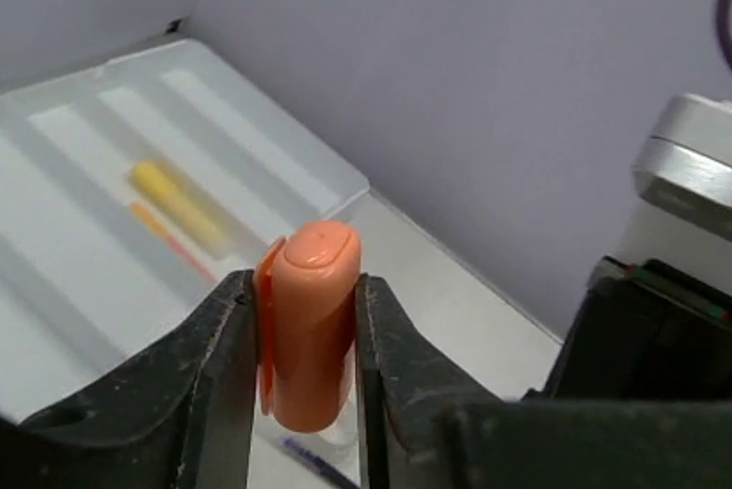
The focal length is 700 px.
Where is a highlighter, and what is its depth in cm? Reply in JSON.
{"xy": [308, 272], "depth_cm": 13.0}
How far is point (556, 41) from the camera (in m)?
0.708
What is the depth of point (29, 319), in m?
0.499
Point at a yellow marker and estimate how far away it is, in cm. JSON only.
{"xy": [151, 180], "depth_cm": 63.0}
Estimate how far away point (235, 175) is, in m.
0.711
